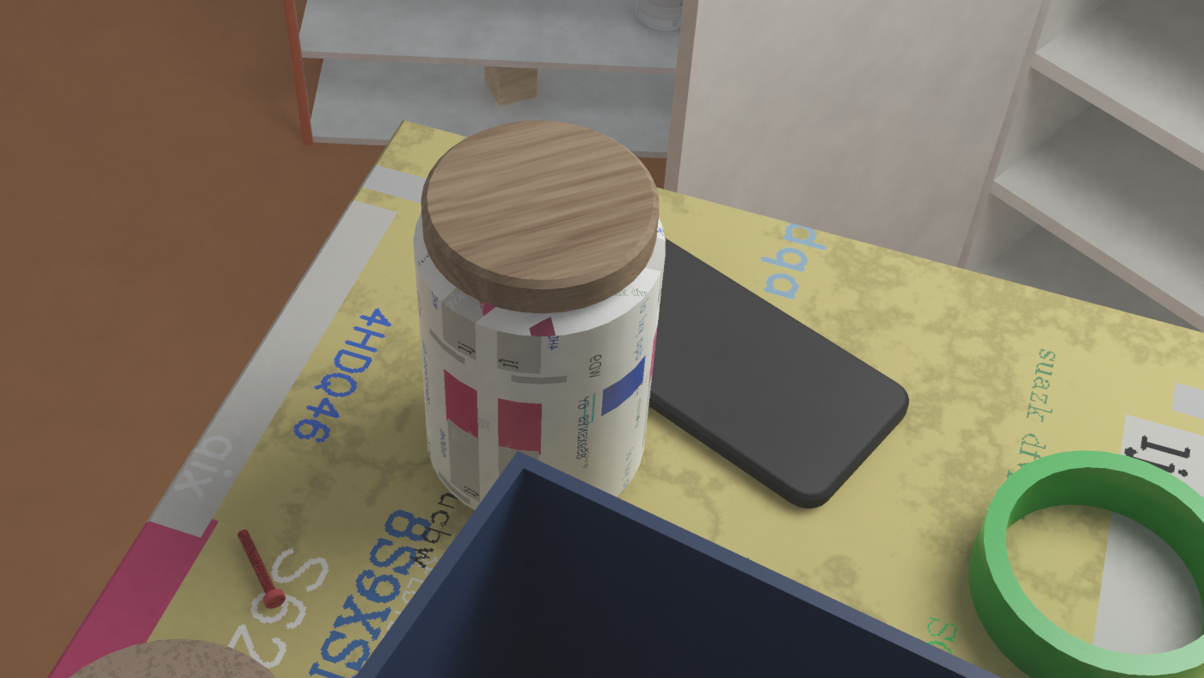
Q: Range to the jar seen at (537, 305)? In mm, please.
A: 470 mm
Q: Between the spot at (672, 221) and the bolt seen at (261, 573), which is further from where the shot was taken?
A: the spot at (672, 221)
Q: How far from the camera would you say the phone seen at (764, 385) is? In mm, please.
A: 600 mm
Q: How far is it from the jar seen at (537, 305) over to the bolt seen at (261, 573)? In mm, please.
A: 152 mm
